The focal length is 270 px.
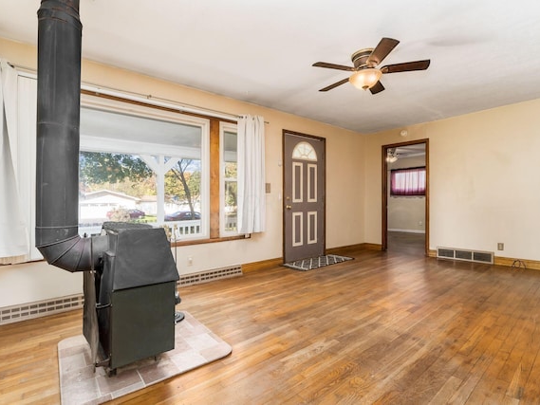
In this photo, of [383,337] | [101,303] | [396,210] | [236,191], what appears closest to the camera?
[101,303]

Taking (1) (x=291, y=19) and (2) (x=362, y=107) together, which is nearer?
(1) (x=291, y=19)

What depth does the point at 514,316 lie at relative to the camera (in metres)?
2.62

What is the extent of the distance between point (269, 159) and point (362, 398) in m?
3.62

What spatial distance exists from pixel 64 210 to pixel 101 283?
53 centimetres

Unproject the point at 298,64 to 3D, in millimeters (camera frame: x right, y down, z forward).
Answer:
(325, -1577, 3104)

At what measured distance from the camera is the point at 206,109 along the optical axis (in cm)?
383

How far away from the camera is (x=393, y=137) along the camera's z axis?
5.94m

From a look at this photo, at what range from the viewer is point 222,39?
2639 millimetres

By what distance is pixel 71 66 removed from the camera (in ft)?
5.82

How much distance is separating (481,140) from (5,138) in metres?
6.55

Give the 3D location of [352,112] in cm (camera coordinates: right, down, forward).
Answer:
(146, -159, 481)

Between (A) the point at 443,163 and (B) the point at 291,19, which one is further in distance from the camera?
(A) the point at 443,163

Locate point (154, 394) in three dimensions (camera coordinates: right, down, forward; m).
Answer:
(-0.68, 1.13, 1.61)

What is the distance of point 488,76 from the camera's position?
11.2 ft

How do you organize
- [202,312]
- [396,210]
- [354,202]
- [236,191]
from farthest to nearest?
[396,210] → [354,202] → [236,191] → [202,312]

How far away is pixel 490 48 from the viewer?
9.14 ft

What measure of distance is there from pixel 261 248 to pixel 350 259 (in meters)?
1.79

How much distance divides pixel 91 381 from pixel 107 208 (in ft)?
6.45

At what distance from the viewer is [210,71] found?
329 centimetres

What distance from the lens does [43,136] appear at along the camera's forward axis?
1666mm

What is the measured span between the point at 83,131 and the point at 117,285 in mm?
2162
